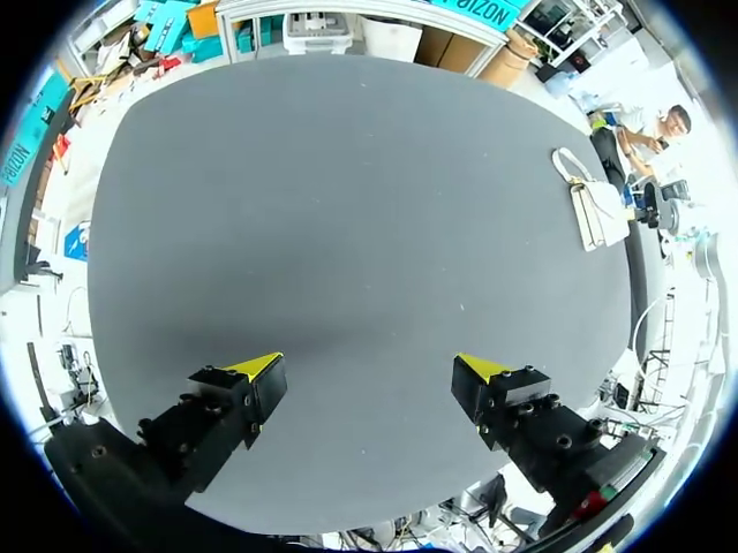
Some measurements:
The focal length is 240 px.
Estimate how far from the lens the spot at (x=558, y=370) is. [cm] 29.2
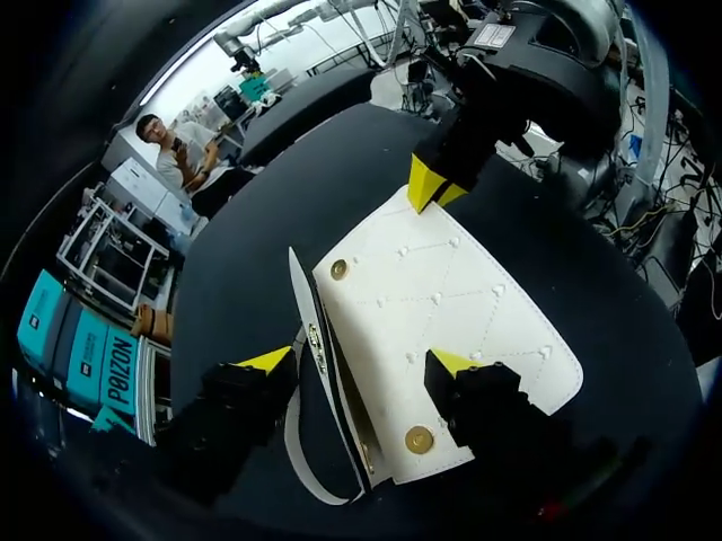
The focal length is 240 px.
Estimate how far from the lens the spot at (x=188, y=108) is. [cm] 291.9
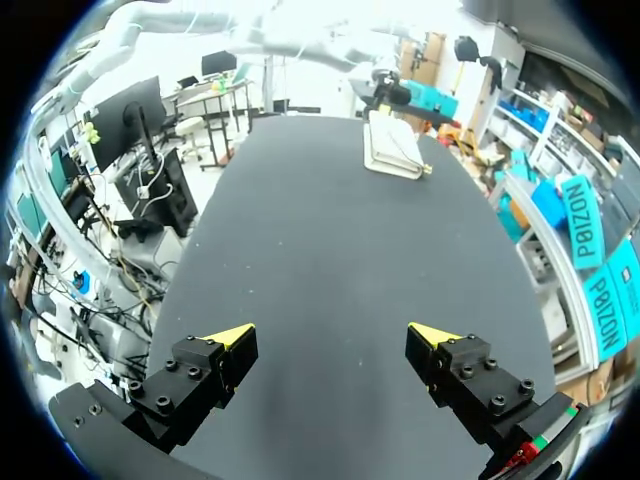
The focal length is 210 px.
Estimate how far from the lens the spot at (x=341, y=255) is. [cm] 31.1
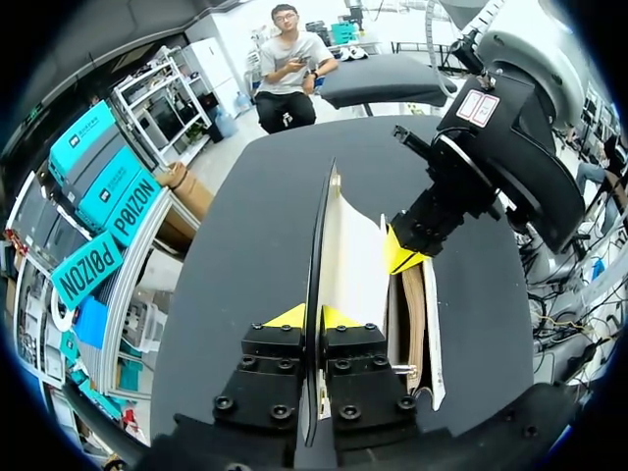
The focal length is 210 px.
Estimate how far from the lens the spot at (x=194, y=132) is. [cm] 299.0
